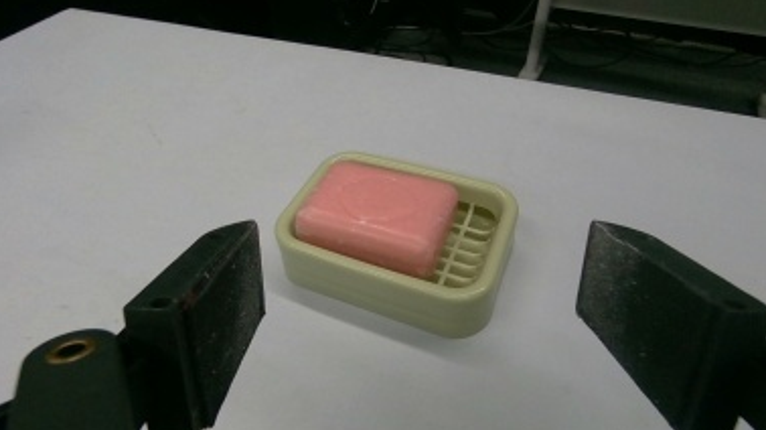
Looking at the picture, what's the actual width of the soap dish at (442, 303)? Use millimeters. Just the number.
122

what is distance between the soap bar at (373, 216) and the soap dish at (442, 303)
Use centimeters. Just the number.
5.5

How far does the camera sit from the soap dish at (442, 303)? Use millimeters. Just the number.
208

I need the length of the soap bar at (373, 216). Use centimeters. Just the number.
7.7

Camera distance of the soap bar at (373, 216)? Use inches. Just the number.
8.8

